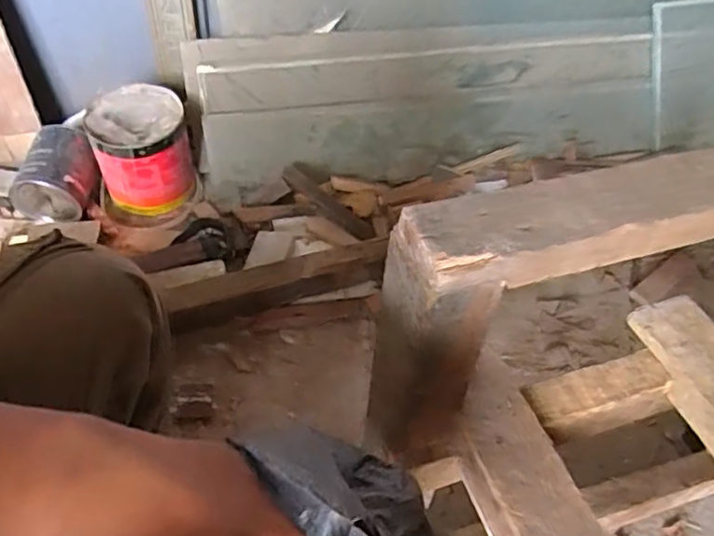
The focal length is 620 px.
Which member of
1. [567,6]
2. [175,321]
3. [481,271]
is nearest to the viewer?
[481,271]

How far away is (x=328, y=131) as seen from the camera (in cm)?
109.9

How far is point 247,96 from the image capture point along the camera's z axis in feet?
3.467

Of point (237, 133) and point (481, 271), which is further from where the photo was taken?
point (237, 133)

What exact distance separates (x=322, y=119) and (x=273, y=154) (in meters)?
0.108

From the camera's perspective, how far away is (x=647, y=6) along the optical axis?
118.5 centimetres

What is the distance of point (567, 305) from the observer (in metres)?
0.988

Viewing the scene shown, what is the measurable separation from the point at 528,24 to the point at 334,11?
1.211ft

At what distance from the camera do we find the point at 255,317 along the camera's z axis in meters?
0.889

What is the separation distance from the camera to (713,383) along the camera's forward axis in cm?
48.0

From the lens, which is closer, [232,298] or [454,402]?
[454,402]

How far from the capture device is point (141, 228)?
40.03 inches

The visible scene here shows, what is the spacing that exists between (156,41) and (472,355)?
91.2 cm

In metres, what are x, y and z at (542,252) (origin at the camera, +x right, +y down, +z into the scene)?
(0.096, -0.008, 0.317)

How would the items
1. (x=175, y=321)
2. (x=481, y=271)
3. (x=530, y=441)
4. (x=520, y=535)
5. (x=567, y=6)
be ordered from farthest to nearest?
(x=567, y=6) > (x=175, y=321) > (x=530, y=441) > (x=520, y=535) > (x=481, y=271)

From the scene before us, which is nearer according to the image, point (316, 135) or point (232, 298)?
point (232, 298)

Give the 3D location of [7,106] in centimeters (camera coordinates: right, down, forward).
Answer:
(-57.1, -26.3, 100.6)

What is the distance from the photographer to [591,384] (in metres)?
0.495

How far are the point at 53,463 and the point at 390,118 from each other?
3.176 feet

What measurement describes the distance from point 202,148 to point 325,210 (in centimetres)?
24.0

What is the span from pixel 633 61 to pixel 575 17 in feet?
0.477

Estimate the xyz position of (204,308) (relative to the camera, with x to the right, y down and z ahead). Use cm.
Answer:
(-21.5, 5.7, 87.1)

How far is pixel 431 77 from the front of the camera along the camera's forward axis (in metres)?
1.113
